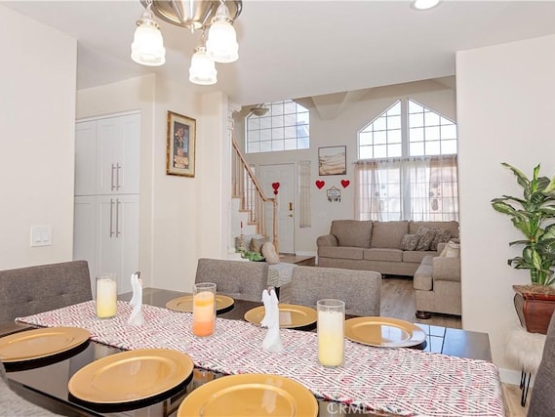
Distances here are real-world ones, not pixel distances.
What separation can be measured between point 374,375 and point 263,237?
4.65 m

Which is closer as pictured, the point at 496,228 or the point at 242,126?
the point at 496,228

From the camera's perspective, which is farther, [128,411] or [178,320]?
[178,320]

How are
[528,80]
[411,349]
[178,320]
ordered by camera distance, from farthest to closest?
[528,80] → [178,320] → [411,349]

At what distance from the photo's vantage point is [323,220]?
7.67m

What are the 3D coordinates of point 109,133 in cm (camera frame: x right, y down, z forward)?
(-157, -71, 320)

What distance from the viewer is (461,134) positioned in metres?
2.49

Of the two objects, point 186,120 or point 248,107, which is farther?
point 248,107

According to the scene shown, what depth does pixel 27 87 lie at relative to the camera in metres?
2.09

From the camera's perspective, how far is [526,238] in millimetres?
2304

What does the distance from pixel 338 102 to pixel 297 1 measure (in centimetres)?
559

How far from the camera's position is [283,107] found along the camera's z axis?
8.30 metres

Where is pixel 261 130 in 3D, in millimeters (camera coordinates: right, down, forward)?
(-394, -1991, 8579)

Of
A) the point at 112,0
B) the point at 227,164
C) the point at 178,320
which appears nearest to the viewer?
the point at 178,320

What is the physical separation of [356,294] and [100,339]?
3.43 feet

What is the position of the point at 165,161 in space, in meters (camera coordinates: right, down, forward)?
(-1.01, -0.42, 3.07)

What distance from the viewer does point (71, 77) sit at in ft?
7.64

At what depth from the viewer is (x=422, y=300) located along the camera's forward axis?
3704 millimetres

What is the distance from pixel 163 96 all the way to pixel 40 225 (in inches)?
59.4

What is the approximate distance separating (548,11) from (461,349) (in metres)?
2.10

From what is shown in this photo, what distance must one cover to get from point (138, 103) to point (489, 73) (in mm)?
2860

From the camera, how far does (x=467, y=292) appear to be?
2463 mm

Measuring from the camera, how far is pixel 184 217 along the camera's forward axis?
330 centimetres
